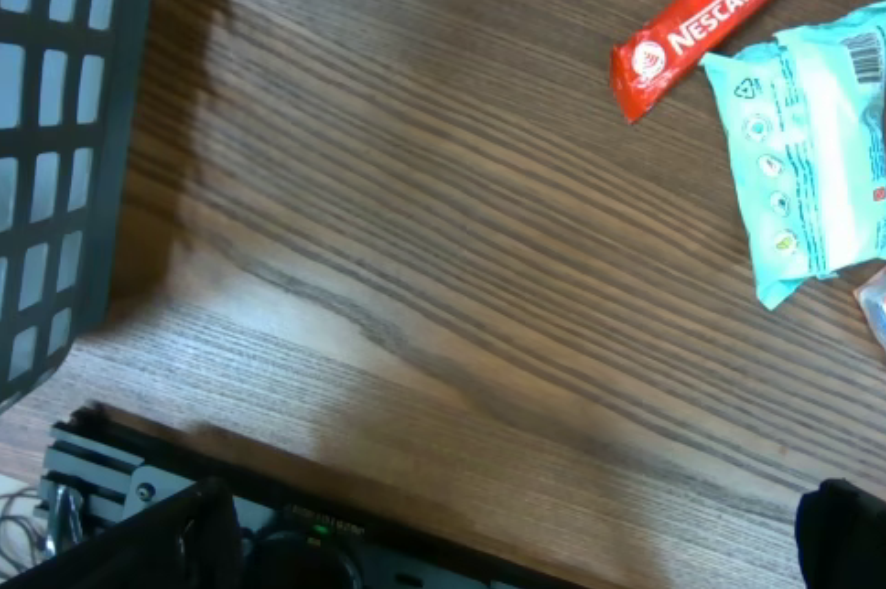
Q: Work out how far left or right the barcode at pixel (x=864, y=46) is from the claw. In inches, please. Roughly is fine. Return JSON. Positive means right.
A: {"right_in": 6}
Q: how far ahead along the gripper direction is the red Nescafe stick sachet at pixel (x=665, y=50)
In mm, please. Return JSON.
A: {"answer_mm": 219}
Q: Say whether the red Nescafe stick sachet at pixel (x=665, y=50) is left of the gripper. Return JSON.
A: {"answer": false}
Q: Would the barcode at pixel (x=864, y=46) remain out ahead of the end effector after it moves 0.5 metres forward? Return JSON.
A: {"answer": false}
